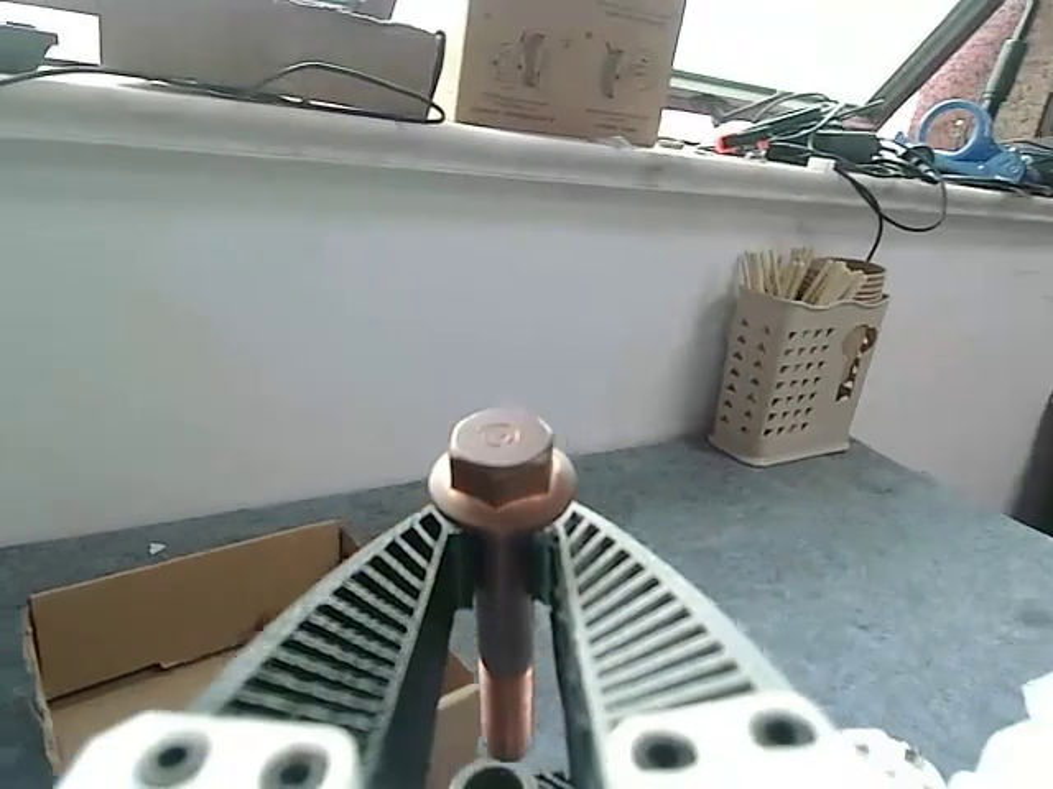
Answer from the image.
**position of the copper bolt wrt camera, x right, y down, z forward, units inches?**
[-0.1, 0.5, 4.5]

